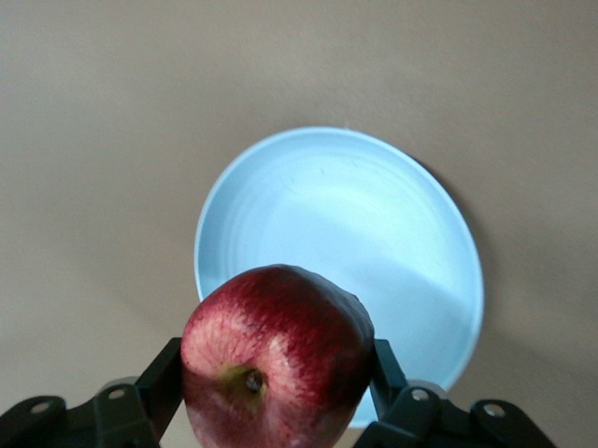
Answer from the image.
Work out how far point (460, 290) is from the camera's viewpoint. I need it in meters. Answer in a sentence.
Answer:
I'd estimate 0.207 metres.
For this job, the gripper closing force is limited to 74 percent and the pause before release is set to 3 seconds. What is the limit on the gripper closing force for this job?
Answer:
74 percent
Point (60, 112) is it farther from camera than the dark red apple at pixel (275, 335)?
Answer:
yes
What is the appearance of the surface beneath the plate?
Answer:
The plate is on a plain beige surface.
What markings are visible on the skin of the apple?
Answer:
Fine, pale streaks and speckles.
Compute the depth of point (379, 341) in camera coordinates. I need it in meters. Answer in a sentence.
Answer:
The depth is 0.149 metres.
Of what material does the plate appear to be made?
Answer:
Smooth plastic, it appears.
